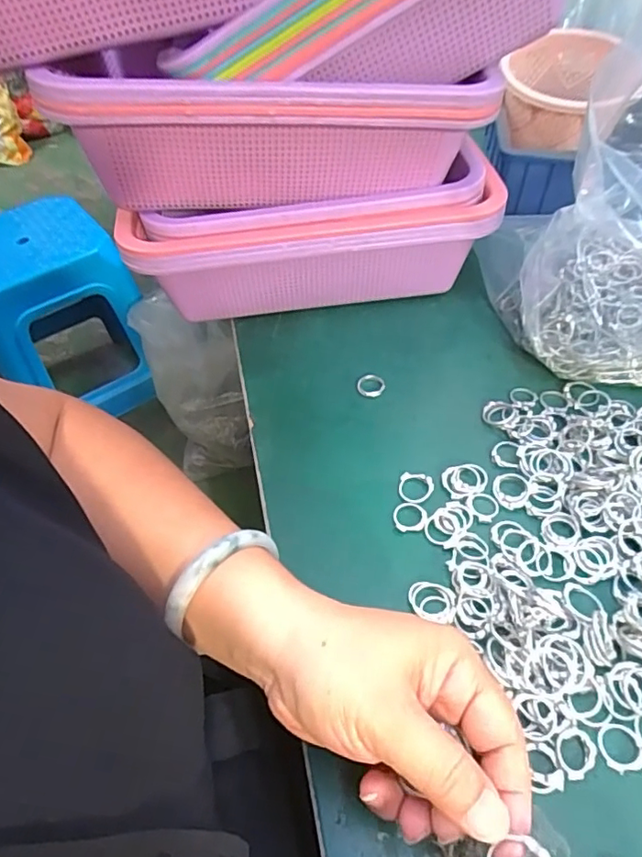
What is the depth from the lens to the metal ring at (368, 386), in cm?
42.1
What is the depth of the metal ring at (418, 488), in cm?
35.5
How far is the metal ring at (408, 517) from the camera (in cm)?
34.1
